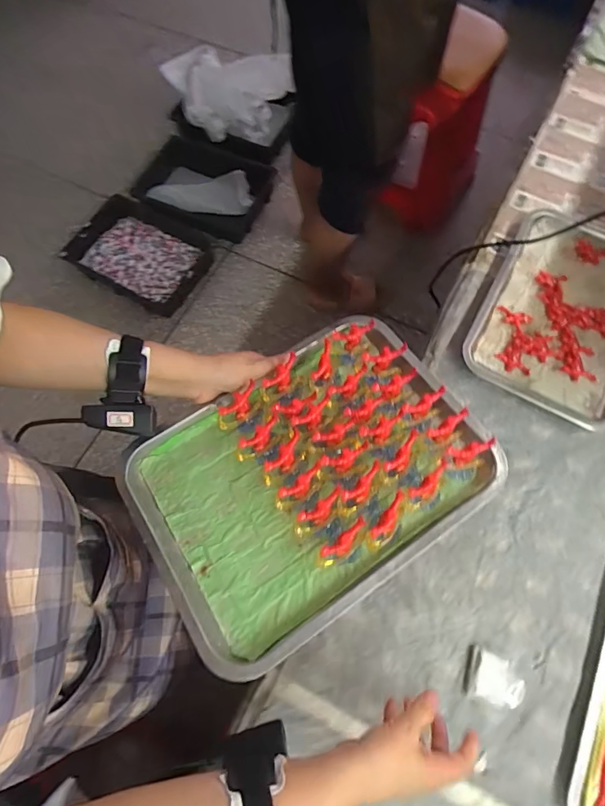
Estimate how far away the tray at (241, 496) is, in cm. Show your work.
Edge pixels: (191, 641), (476, 420)
Physical size ≈ 37.4 cm
Apparent size = √((476 − 191)² + (641 − 420)²) = 361 px
Focal length ≈ 450 px
Distance from the camera = focal length × physical size ÷ apparent size = 450 × 37.4 ÷ 361 = 46.6 cm
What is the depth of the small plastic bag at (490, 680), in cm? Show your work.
Edge pixels: (464, 669), (525, 690)
Physical size ≈ 6.8 cm
Apparent size = √((525 − 464)² + (690 − 669)²) = 65 px
Distance from the camera = focal length × physical size ÷ apparent size = 450 × 6.8 ÷ 65 = 47.1 cm
